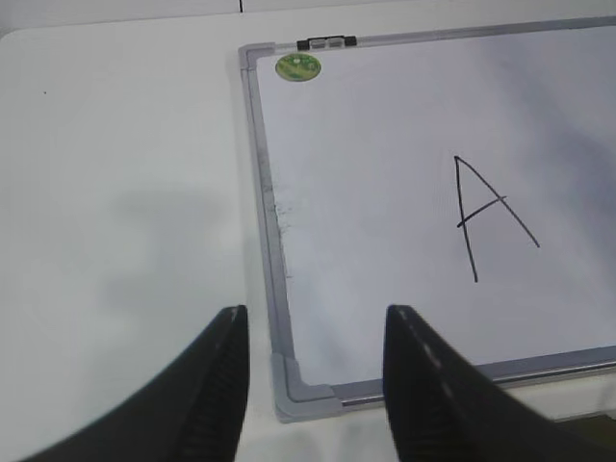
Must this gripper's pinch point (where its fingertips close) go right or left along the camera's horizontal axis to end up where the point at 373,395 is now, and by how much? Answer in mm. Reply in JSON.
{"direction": "right", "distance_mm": 46}

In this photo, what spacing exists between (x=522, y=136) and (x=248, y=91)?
0.31 metres

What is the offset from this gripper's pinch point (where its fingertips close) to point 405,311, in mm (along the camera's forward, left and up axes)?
(-9, -20, 13)

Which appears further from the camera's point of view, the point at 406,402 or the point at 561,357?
the point at 561,357

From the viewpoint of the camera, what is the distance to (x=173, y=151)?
51.4 cm

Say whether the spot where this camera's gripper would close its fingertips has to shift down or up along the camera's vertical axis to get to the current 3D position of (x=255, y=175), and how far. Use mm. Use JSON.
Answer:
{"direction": "up", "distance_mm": 76}

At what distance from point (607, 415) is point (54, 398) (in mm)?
416

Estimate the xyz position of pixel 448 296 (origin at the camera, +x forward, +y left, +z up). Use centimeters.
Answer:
(40.7, -12.0, -7.0)

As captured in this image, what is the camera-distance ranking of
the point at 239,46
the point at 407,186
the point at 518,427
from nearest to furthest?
the point at 518,427, the point at 407,186, the point at 239,46

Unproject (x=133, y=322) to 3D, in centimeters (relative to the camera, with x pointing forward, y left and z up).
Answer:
(39.9, 14.6, -9.0)

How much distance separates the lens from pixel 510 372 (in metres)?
0.37

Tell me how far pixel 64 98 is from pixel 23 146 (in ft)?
0.27

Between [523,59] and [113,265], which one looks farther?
[523,59]

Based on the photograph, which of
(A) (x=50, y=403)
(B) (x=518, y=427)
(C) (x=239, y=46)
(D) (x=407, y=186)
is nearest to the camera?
(B) (x=518, y=427)

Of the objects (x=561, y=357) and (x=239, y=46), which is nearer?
(x=561, y=357)

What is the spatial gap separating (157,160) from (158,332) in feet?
0.64

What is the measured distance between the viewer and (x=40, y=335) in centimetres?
39.3

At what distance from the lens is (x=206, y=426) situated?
0.08m

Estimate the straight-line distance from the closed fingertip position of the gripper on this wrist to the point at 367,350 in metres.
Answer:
0.27

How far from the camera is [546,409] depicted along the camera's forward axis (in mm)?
356

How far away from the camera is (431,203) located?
0.47 m

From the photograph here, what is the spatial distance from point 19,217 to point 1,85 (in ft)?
0.71

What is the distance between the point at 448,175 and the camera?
0.49m

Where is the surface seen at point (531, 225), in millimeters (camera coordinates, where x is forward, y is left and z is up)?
(452, -212, -10)

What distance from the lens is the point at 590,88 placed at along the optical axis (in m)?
0.57

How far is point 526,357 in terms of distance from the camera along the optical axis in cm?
37.6

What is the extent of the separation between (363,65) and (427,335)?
542mm
